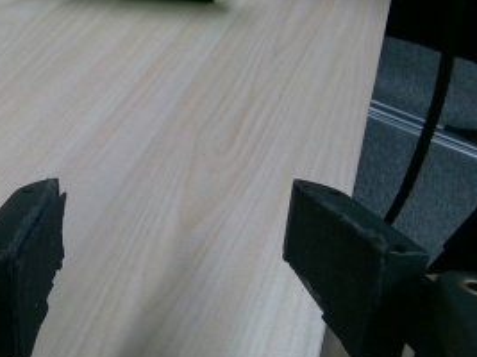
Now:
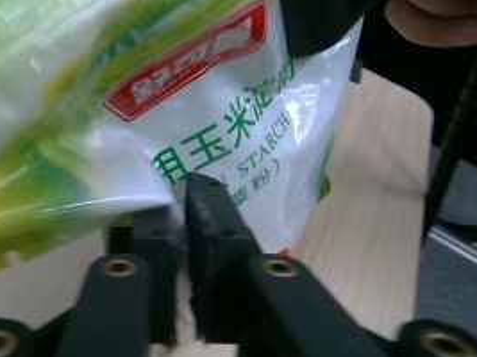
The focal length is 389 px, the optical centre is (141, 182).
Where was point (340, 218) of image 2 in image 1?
[289, 77]
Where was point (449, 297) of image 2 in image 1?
[466, 201]
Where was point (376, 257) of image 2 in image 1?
[325, 105]
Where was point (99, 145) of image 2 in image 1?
out of view
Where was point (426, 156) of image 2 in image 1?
[384, 17]
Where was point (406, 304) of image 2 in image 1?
[355, 139]
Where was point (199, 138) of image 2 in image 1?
out of view
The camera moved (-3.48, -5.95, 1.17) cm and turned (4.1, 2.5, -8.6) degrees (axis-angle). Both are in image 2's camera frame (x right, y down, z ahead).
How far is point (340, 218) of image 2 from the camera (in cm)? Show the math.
Same point in image 1: (289, 77)
Lens distortion: small
With the camera's turn undone = (289, 77) rotated by (-4.1, -2.5, 8.6) degrees = (279, 129)
Disparity in y = 129 - 218 = -89 px
Pixels from centre = 129 - 182 = -53 px
Depth = (focal length * move down - pixels from centre * move ahead) / disparity = (389 * (-5.95) - (-53) * 1.17) / (-89) = (-2314.55 - (-62.01)) / (-89) = -2252.54 / (-89) = 25.3 cm
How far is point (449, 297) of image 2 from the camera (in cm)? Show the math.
Same point in image 1: (466, 201)
Lens distortion: small
With the camera's turn undone = (466, 201) rotated by (-4.1, -2.5, 8.6) degrees = (433, 274)
Disparity in y = 274 - 297 = -23 px
Pixels from centre = 274 - 182 = 92 px
Depth = (focal length * move down - pixels from centre * move ahead) / disparity = (389 * (-5.95) - 92 * 1.17) / (-23) = (-2314.55 - 107.64) / (-23) = -2422.19 / (-23) = 105.3 cm
